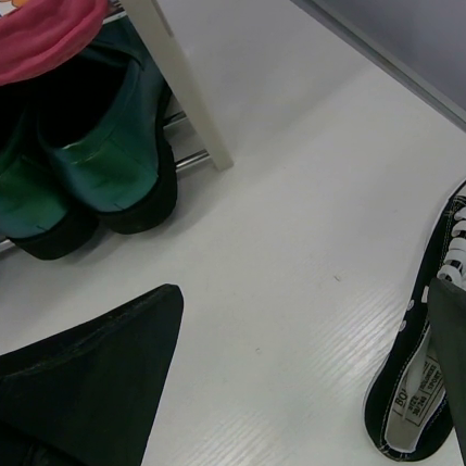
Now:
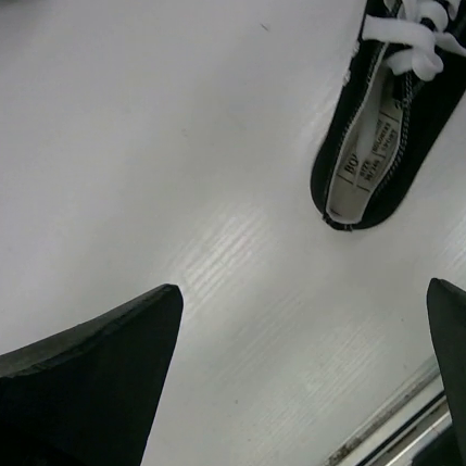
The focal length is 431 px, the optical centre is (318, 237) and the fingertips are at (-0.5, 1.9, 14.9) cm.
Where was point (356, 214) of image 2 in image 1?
[410, 445]
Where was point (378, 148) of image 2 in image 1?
[425, 386]
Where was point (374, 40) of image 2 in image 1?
[427, 301]
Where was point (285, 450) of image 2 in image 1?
out of view
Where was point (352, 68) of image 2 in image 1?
[407, 319]
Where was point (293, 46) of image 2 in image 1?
[358, 295]
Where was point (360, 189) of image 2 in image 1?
[408, 422]
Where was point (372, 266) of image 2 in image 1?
out of view
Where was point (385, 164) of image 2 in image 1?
[431, 402]
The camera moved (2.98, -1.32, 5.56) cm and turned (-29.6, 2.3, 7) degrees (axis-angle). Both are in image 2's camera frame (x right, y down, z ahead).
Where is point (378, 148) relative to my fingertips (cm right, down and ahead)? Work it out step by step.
Match in image 1: (425, 386)
Lens distortion: small
With the camera's turn undone = (425, 386) rotated by (29.6, -2.3, -7) degrees = (407, 145)
Parallax in x = 407 - 378 = 29 px
Pixels from centre = 407 - 318 = 89 px
Depth = (focal length * move right - pixels from centre * move ahead) / parallax = (431 * 2.98 - 89 * 5.56) / 29 = (1284.38 - 494.84) / 29 = 789.54 / 29 = 27.2 cm
Right of the camera = (x - centre x) * depth / focal length = (378 - 318) * 27.2 / 431 = 3.8 cm
Down from the camera = (y - centre y) * depth / focal length = (148 - 237) * 27.2 / 431 = -5.6 cm
From the fingertips = (right, down, depth) - fingertips = (3.8, -5.6, 27.2) - (-0.5, 1.9, 14.9) = (4.3, -7.5, 12.3) cm
Would closing now pinch that exact spot? no
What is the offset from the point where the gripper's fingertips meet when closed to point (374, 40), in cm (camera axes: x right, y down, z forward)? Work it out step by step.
Match in image 1: (427, 301)
Lens distortion: small
With the camera's turn undone = (427, 301) rotated by (29.6, -2.3, -7) degrees = (408, 57)
Parallax in x = 408 - 374 = 34 px
Pixels from centre = 408 - 318 = 90 px
Depth = (focal length * move right - pixels from centre * move ahead) / parallax = (431 * 2.98 - 90 * 5.56) / 34 = (1284.38 - 500.4) / 34 = 783.98 / 34 = 23.1 cm
Right of the camera = (x - centre x) * depth / focal length = (374 - 318) * 23.1 / 431 = 3.0 cm
Down from the camera = (y - centre y) * depth / focal length = (40 - 237) * 23.1 / 431 = -10.6 cm
From the fingertips = (right, down, depth) - fingertips = (3.0, -10.6, 23.1) - (-0.5, 1.9, 14.9) = (3.5, -12.5, 8.2) cm
Would closing now pinch that exact spot? no
